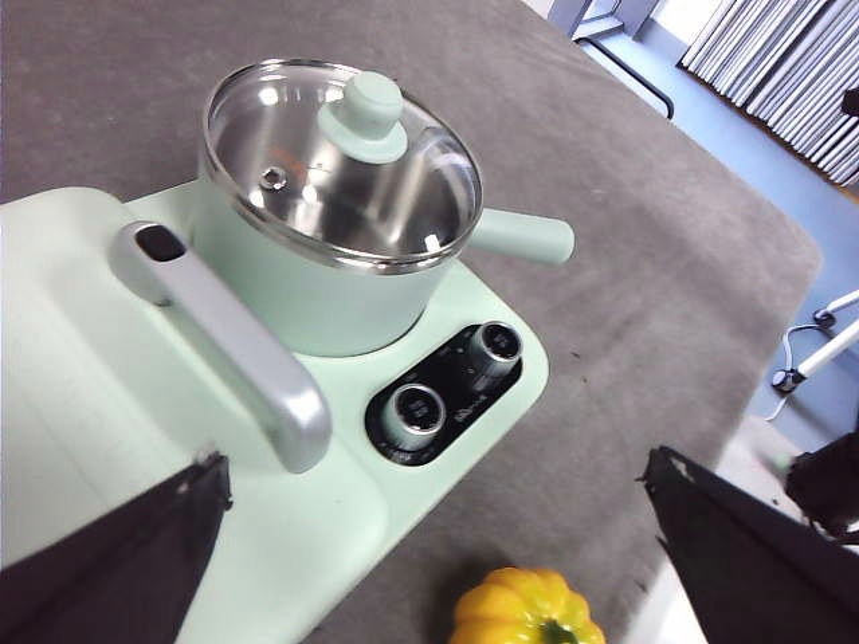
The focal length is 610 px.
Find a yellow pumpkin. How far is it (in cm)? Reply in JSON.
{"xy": [520, 607], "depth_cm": 32.3}
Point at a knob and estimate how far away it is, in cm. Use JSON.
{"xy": [412, 415], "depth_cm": 33.8}
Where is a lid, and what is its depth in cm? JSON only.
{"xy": [359, 181], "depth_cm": 32.1}
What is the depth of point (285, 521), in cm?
26.5
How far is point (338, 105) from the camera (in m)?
0.318
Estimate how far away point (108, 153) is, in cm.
46.6
